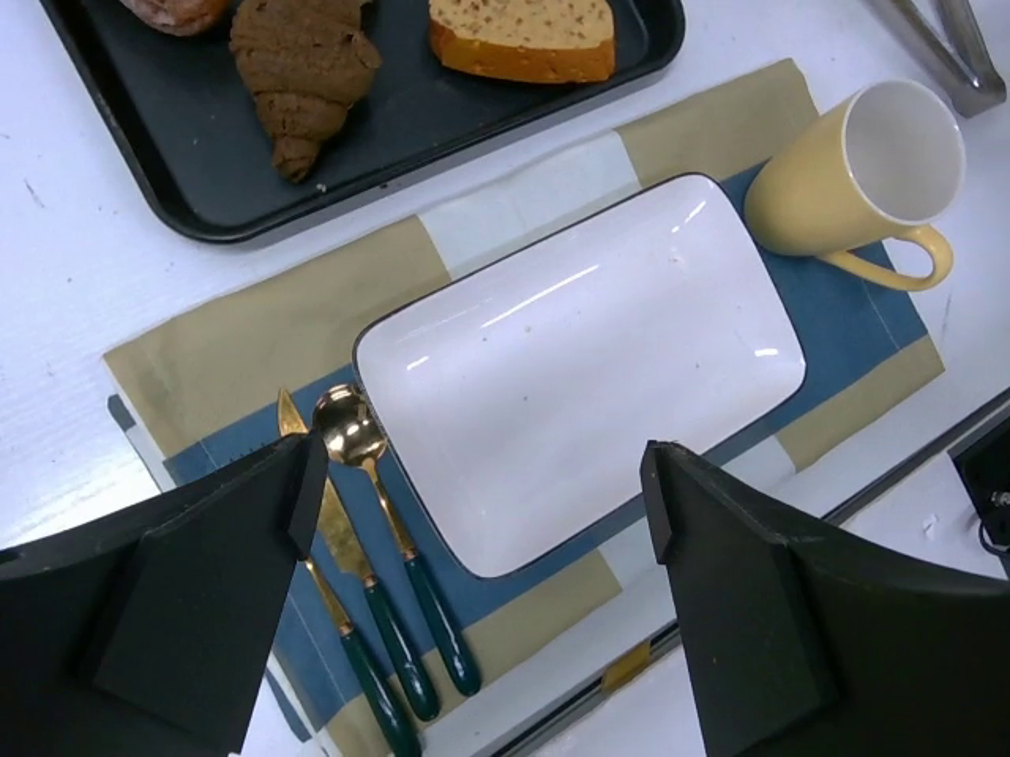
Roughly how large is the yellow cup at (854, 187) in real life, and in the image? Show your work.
Physical size: about 11.0 cm
Opposite edges: (844, 269), (867, 89)
Size in pixels = sqrt((867 - 844)^2 + (269 - 89)^2) = 181 px
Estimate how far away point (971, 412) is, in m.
0.45
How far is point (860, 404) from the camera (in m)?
0.42
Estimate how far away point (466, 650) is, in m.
0.34
